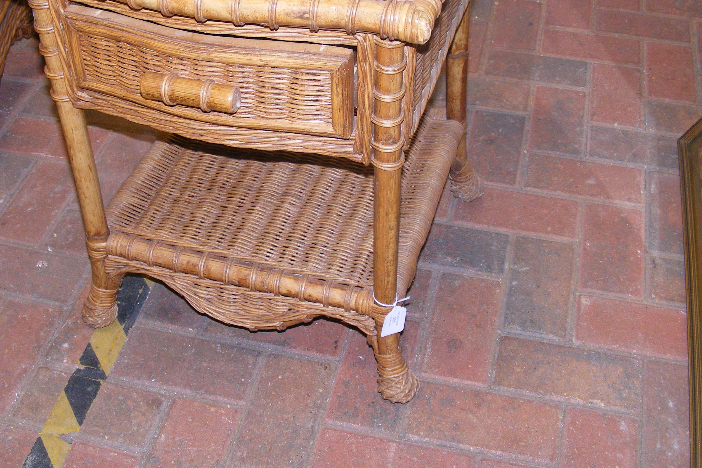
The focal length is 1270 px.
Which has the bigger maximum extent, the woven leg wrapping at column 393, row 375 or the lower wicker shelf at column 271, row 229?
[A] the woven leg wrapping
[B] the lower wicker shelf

[B] the lower wicker shelf

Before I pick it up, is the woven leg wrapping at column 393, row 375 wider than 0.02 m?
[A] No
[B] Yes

[B] Yes

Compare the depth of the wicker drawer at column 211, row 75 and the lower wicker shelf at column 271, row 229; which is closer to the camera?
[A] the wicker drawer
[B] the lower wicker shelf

[A] the wicker drawer

